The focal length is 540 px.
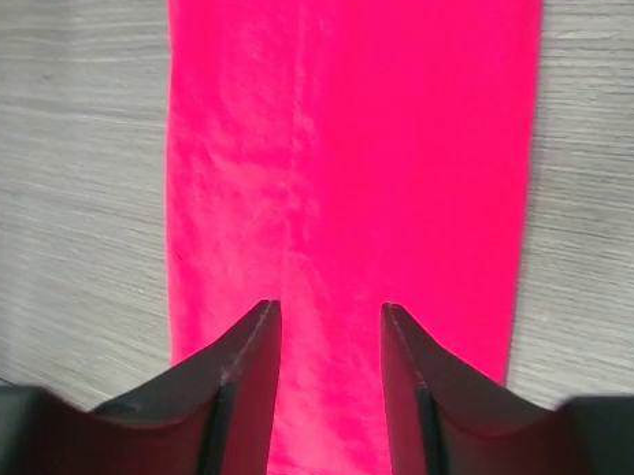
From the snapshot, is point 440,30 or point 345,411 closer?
point 440,30

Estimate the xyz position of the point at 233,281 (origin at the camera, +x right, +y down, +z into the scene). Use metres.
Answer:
(-0.048, 0.026, 0.314)

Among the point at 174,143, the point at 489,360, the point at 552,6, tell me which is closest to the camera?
the point at 552,6

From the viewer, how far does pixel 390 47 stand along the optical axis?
24.5 cm

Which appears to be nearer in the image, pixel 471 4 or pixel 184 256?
pixel 471 4

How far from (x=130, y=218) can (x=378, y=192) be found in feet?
0.580

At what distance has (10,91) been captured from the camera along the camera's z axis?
1.295 feet

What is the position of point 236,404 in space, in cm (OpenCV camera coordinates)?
(-1.3, 2.8, 8.9)

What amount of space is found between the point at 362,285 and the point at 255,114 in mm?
107

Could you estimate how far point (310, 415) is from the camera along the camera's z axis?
29.5 cm

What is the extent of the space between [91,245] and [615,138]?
324 mm

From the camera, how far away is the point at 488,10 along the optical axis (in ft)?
0.729

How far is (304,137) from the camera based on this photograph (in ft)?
0.900

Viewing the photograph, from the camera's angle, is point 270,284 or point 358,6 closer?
point 358,6

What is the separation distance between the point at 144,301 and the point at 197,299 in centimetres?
4.9

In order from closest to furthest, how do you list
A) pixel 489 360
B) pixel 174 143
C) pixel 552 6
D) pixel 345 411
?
pixel 552 6 < pixel 489 360 < pixel 345 411 < pixel 174 143

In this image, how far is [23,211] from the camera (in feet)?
1.336

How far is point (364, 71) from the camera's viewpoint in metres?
0.253

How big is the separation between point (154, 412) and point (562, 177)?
7.97 inches

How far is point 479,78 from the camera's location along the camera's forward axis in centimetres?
22.8

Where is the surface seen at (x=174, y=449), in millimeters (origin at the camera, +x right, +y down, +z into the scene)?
(-15, 23, 57)

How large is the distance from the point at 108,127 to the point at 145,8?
0.256 ft

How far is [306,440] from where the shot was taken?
298 millimetres
